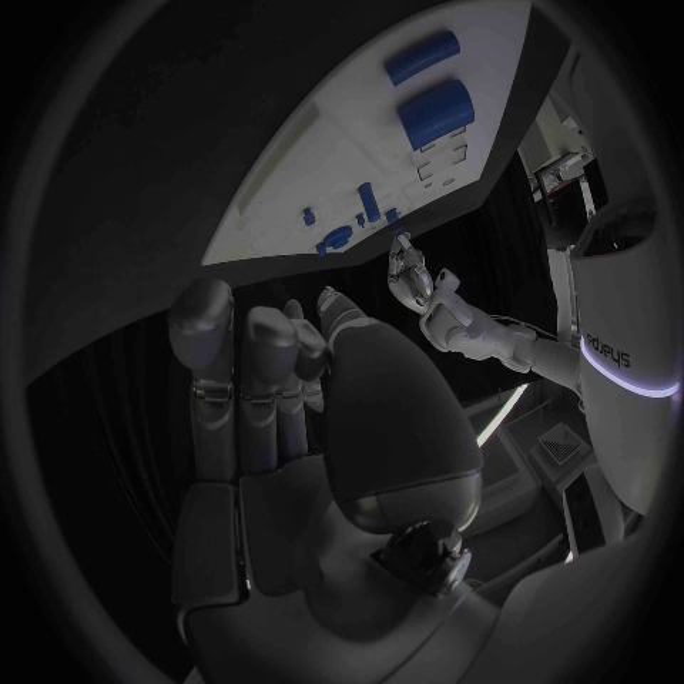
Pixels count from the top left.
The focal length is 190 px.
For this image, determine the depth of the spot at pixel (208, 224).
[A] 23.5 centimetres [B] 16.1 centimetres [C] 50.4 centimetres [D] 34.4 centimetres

B

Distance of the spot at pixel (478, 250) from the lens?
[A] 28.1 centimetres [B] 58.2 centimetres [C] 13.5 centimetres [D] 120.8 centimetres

D

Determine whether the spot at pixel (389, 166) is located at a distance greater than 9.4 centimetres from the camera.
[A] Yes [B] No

A

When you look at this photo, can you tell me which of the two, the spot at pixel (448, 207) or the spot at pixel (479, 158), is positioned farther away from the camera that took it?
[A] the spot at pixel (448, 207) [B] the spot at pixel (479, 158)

A

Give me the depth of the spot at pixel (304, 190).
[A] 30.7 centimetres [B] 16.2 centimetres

B

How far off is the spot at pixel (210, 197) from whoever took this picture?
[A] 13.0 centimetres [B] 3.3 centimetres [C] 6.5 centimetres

A

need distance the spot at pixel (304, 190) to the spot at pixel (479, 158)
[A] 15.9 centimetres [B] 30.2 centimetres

B

